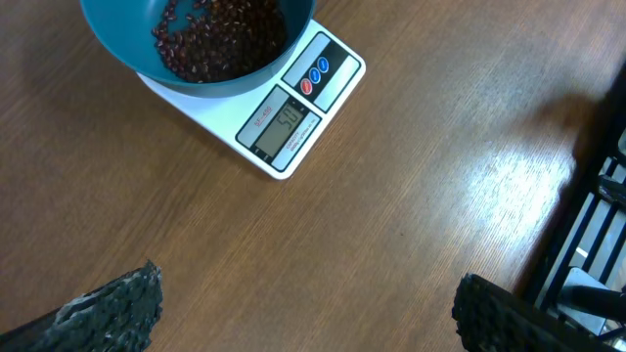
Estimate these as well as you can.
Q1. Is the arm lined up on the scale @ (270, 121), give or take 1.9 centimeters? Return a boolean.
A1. False

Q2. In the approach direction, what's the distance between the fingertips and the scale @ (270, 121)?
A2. Approximately 223 millimeters.

